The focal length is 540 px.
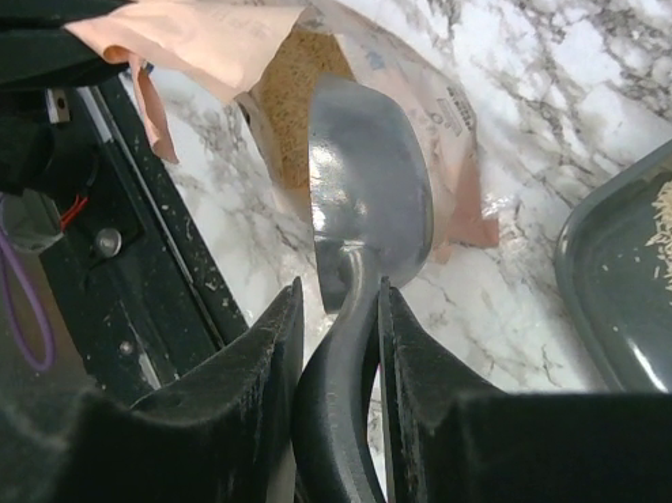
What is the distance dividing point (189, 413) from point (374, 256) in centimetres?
9.7

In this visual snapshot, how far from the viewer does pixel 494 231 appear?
417mm

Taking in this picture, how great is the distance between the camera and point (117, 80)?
1.819ft

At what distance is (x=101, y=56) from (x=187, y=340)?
30.5 centimetres

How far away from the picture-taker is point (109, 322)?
0.51m

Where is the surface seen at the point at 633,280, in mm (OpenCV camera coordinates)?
(219, 22, 382)

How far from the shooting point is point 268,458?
0.09 metres

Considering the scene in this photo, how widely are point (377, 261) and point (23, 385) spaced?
49.8 cm

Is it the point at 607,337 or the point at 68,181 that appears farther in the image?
the point at 68,181

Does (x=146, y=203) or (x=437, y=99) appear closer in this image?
(x=437, y=99)

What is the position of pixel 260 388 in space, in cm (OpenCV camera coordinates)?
(-1.2, 2.1, 8.5)

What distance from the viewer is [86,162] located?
0.52m

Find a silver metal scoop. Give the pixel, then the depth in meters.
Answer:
(369, 184), 0.164 meters

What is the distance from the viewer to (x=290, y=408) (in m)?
0.12

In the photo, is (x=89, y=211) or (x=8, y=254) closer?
(x=8, y=254)

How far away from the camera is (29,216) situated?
0.56 meters

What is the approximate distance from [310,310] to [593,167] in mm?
255

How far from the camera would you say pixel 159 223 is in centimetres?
51.5

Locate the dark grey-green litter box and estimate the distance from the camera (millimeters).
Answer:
[607,292], 386 millimeters
